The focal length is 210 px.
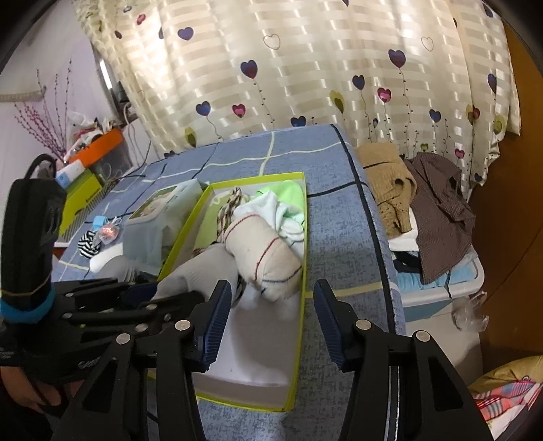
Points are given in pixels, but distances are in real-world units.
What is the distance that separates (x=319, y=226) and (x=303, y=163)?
16.5 centimetres

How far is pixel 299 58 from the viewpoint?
42.8 cm

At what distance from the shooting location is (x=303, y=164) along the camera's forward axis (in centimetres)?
36.4

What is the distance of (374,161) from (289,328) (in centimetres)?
45.2

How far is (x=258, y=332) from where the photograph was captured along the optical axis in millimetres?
170

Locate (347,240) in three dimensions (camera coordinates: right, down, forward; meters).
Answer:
(0.084, 0.011, 0.218)

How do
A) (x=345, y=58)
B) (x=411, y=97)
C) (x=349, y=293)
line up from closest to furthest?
(x=349, y=293)
(x=345, y=58)
(x=411, y=97)

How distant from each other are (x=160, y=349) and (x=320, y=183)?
0.30 meters

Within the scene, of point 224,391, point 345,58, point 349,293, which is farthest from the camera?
point 345,58

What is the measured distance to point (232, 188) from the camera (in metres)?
0.32

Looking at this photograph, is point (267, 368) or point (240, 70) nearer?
point (267, 368)

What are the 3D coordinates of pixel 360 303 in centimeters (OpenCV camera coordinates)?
(7.9, 6.5, 16.5)

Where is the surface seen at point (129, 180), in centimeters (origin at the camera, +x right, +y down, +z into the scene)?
(-50.1, -17.7, 60.1)

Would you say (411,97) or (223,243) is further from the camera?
(411,97)

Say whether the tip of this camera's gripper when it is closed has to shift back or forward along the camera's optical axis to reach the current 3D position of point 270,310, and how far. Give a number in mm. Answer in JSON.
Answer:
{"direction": "forward", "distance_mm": 52}

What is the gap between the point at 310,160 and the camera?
1.205ft

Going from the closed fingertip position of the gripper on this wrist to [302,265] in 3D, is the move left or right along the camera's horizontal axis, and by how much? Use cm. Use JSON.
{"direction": "right", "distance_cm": 2.7}

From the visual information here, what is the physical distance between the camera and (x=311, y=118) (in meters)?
0.56

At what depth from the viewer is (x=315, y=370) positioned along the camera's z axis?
5.36 inches

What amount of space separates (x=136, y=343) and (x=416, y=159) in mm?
821

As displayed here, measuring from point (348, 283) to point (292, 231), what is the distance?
0.254 ft

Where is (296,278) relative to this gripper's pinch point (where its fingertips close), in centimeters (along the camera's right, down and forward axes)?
(2.0, 0.4, 4.2)

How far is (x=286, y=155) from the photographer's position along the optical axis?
41.1cm

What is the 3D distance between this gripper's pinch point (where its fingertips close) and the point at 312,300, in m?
0.07

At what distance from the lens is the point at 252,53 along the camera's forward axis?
1.428 feet

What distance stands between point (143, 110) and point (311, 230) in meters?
0.68

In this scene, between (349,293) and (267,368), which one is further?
(349,293)
